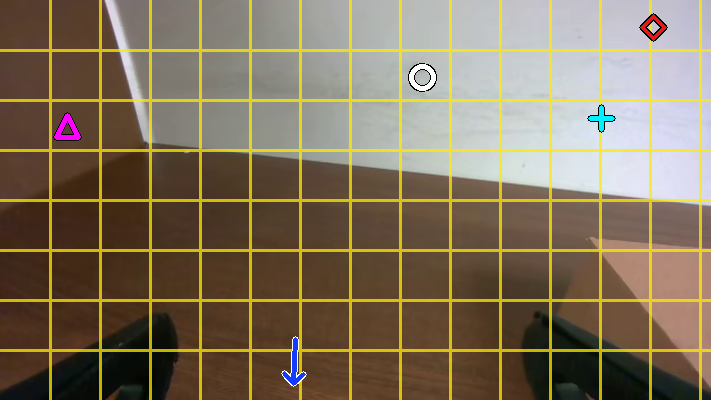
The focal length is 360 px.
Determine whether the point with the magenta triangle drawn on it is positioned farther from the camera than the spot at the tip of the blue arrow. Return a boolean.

True

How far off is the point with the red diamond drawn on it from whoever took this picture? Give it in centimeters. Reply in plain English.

Maybe 45.4 centimetres.

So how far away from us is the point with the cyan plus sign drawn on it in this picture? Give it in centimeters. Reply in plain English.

Somewhere near 52.1 centimetres.

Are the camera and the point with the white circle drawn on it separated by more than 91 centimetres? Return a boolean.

False

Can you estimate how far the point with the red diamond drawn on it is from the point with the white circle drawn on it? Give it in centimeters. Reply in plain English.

That's roughly 29.5 centimetres.

